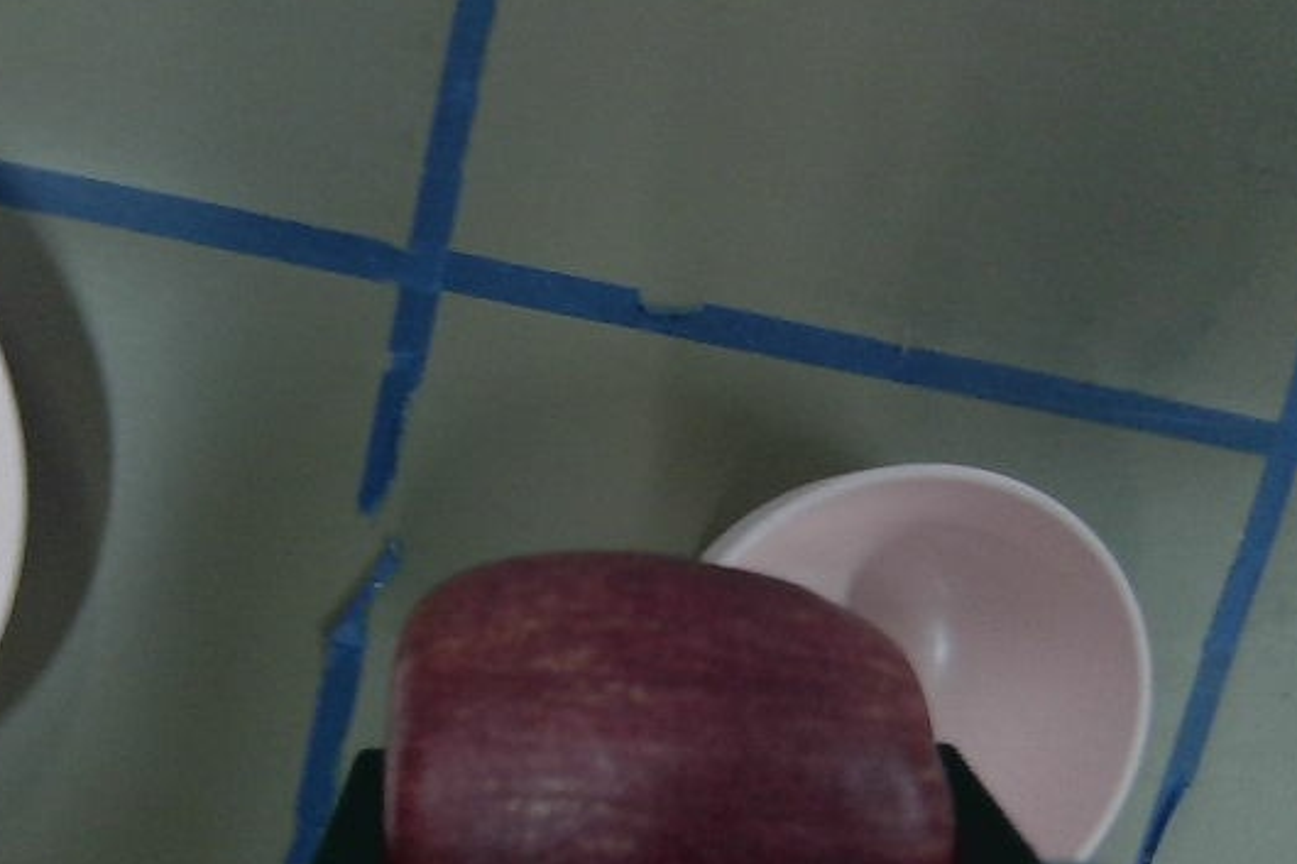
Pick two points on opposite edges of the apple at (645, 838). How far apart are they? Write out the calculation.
True size ~ 6.1 cm
Edge pixels: (387, 838), (950, 838)
Apparent size = 950 - 387 = 563 px
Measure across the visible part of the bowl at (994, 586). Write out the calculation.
True size ~ 10.2 cm
Edge pixels: (827, 481), (1138, 756)
Apparent size = sqrt((1138 - 827)**2 + (756 - 481)**2) = 415 px
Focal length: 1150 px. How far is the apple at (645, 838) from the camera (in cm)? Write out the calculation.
Depth = focal length * true size / apparent size = 1150 * 6.1 / 563 = 12.5 cm
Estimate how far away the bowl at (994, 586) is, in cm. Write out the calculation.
Depth = focal length * true size / apparent size = 1150 * 10.2 / 415 = 28.3 cm
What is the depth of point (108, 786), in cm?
28.9
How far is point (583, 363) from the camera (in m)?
0.29
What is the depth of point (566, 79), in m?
0.27
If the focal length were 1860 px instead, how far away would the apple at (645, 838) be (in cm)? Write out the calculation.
Depth = focal length * true size / apparent size = 1860 * 6.1 / 563 = 20.2 cm
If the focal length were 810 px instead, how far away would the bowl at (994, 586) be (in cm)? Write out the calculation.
Depth = focal length * true size / apparent size = 810 * 10.2 / 415 = 19.9 cm
